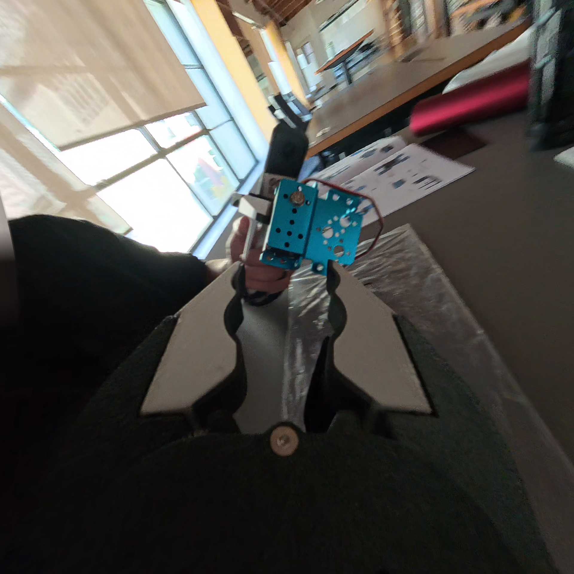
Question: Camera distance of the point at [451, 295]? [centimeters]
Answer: 22.0 centimeters

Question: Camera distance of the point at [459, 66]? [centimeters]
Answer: 77.7 centimeters

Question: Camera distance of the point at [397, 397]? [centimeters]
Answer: 6.4 centimeters

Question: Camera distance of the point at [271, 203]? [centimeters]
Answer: 17.9 centimeters

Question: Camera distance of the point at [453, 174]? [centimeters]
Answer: 35.0 centimeters

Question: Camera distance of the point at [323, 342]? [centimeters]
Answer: 25.0 centimeters

